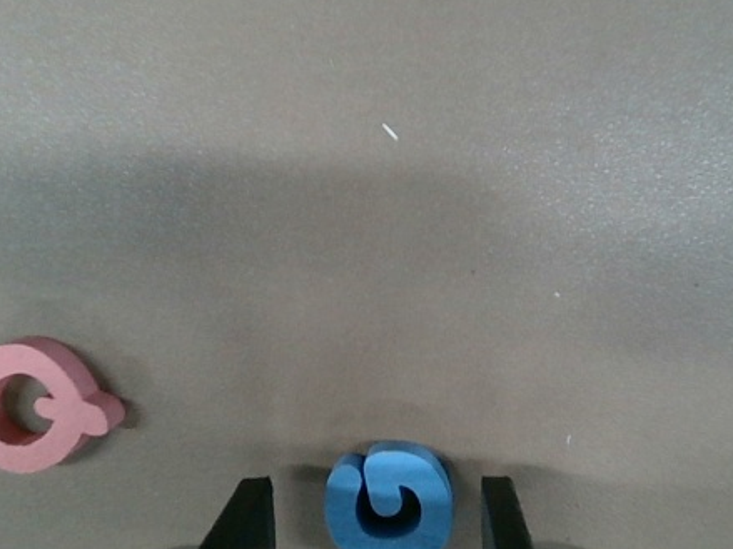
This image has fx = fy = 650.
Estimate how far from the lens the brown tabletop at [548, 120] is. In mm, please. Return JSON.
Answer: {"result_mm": 148}
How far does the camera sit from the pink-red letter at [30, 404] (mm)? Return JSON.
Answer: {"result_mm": 172}
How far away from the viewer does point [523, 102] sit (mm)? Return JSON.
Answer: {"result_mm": 148}
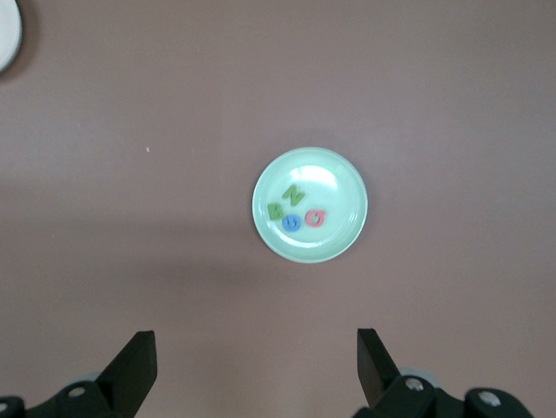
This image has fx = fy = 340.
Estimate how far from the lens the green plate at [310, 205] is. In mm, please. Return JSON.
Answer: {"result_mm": 607}
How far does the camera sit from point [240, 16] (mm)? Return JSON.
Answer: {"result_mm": 588}
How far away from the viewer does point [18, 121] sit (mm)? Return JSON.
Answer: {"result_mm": 622}
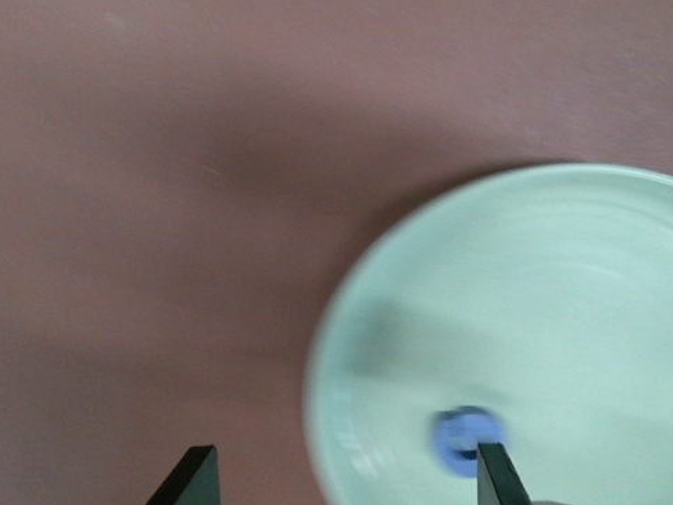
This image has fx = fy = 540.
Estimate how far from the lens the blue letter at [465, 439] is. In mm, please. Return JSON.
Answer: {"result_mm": 221}
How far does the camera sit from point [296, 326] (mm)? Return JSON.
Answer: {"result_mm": 233}
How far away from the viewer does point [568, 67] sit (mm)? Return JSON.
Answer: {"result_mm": 191}
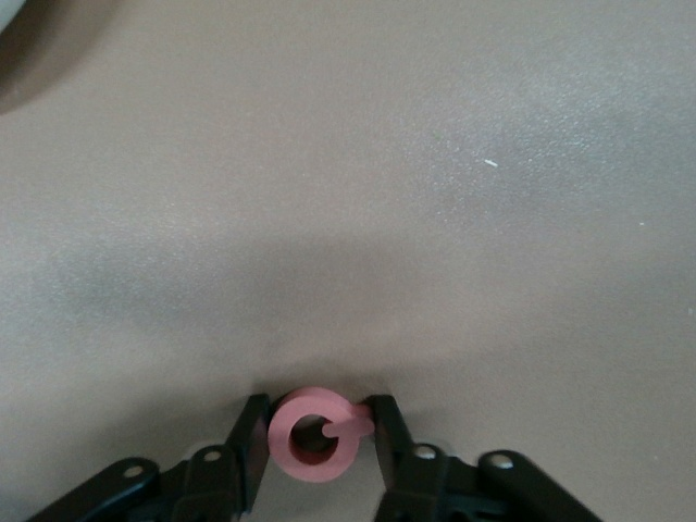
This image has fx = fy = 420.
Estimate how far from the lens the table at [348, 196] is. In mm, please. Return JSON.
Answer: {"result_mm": 145}
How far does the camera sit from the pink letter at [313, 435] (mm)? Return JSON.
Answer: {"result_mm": 157}
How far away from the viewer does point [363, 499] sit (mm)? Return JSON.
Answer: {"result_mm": 157}
